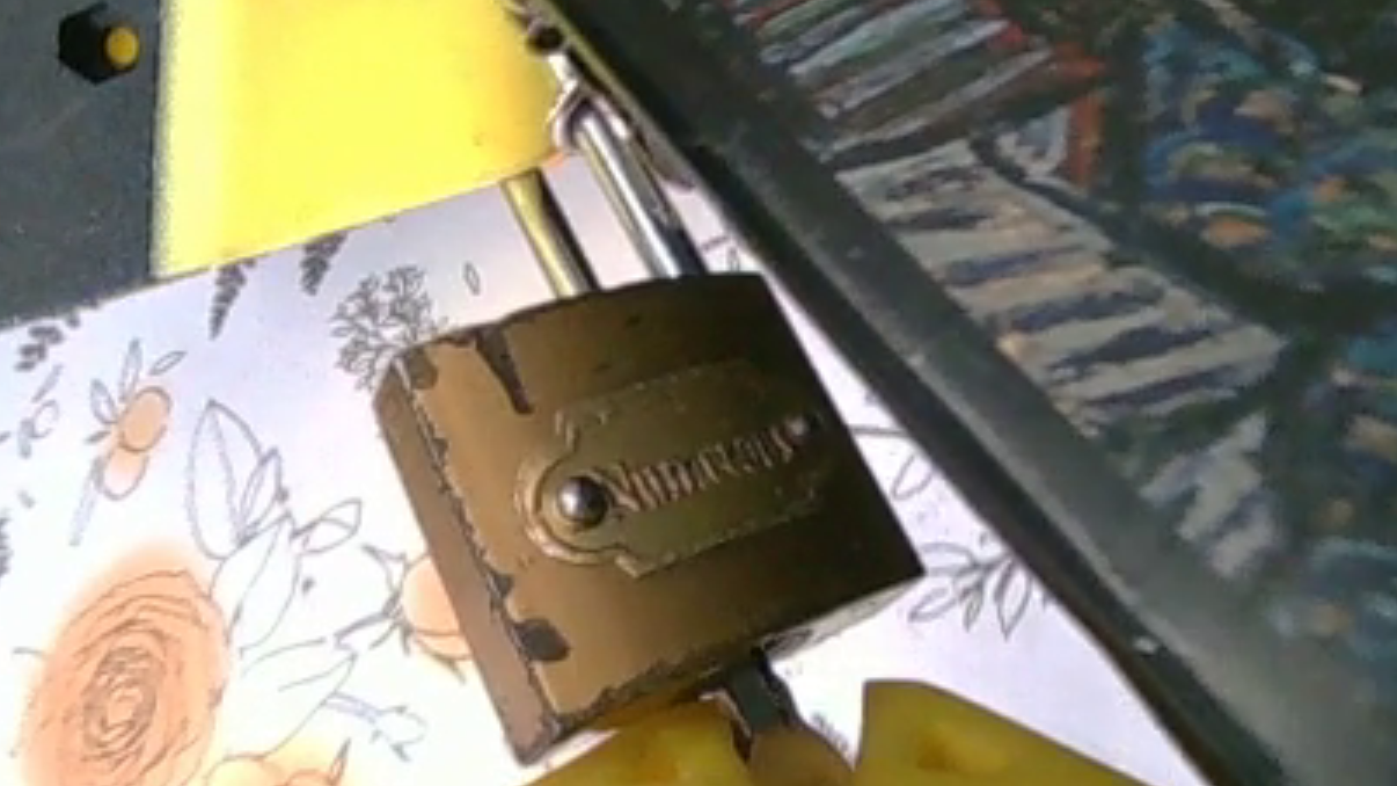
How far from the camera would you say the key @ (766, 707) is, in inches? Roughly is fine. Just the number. 3
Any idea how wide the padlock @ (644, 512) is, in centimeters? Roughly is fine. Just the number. 3
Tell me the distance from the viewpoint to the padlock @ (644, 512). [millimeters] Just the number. 89
